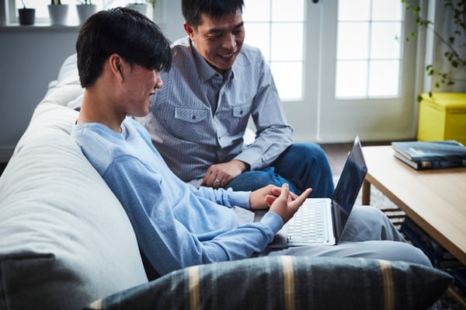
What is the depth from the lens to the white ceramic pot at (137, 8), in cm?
388.6
